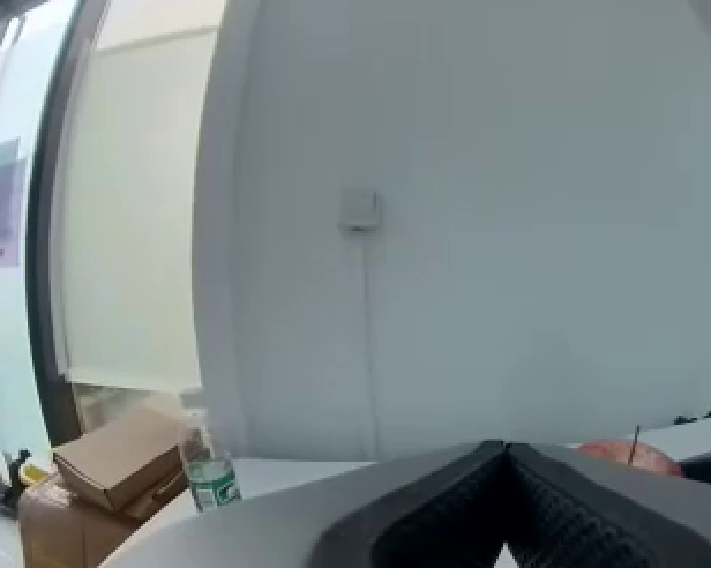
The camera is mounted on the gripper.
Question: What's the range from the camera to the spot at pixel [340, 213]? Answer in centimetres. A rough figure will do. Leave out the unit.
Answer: 74

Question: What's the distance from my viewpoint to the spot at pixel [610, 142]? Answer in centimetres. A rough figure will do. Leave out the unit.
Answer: 63

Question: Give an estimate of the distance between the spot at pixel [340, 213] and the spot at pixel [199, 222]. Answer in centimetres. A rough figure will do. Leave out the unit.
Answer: 30

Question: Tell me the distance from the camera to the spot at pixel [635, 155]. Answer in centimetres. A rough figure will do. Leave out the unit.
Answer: 62

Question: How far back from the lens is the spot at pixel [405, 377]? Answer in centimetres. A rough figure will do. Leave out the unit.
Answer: 73

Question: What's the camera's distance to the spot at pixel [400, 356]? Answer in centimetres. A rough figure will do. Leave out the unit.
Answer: 73

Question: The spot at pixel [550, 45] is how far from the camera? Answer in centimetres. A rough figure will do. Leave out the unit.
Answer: 64

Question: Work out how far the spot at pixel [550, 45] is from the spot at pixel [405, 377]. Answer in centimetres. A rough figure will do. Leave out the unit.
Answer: 86

